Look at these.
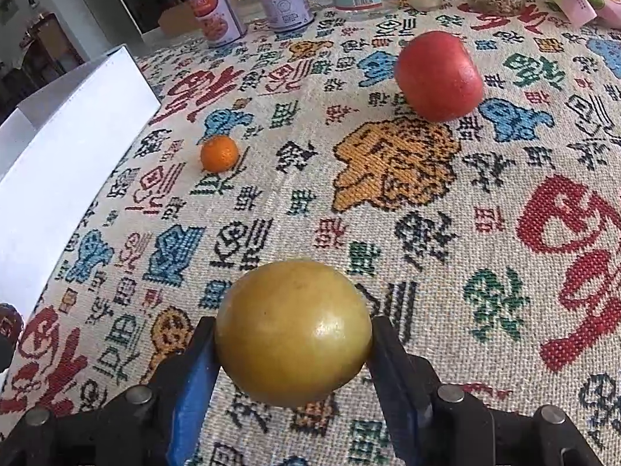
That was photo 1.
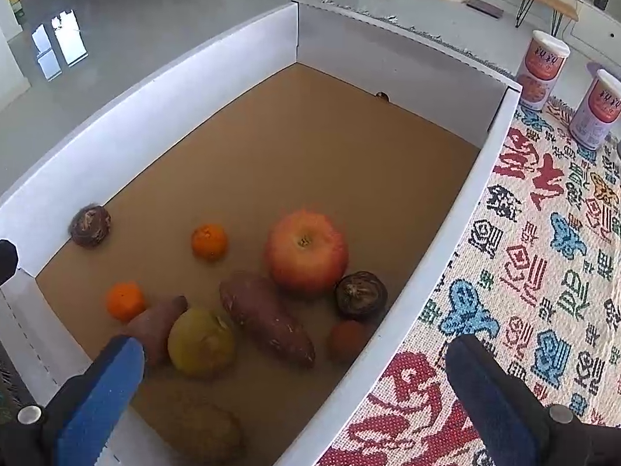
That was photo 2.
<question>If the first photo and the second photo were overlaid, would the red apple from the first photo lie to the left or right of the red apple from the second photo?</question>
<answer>right</answer>
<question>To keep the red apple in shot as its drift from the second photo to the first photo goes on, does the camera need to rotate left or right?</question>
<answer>right</answer>
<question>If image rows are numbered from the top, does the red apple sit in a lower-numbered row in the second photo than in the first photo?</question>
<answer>no</answer>
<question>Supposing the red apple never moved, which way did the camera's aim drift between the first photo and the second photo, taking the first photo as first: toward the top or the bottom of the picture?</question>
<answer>the top</answer>
